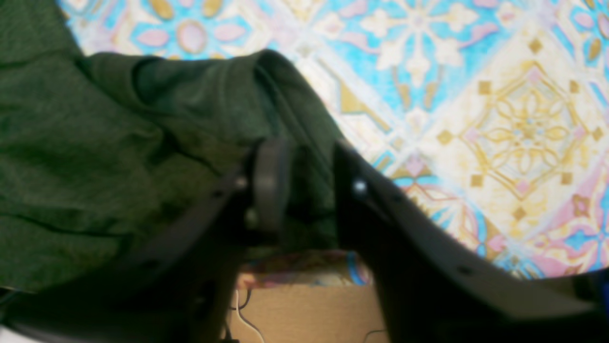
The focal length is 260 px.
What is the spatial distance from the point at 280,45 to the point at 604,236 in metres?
0.234

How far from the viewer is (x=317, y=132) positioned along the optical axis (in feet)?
0.442

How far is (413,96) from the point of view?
0.486ft

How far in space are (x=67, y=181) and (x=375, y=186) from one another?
0.509 feet

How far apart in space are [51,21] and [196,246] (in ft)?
0.534

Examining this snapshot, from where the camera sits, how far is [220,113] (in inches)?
4.89

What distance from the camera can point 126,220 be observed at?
135mm

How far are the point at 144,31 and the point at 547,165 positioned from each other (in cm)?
24.6

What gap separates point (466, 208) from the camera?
16.0 centimetres

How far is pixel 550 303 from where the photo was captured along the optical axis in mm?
46

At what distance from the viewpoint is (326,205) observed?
14.0 cm

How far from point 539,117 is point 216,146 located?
0.183 meters

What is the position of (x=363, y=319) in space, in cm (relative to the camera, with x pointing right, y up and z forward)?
(3.9, -9.9, 17.4)

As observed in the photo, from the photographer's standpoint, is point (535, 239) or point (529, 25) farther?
point (535, 239)

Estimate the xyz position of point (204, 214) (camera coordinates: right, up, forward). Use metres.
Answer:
(-0.029, -0.012, 0.075)

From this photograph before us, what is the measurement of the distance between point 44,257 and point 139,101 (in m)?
0.099

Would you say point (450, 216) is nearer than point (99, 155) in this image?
No

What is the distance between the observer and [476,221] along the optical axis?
0.161 meters

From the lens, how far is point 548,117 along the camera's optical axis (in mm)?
150

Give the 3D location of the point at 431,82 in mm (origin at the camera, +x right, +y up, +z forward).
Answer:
(71, 50, 147)
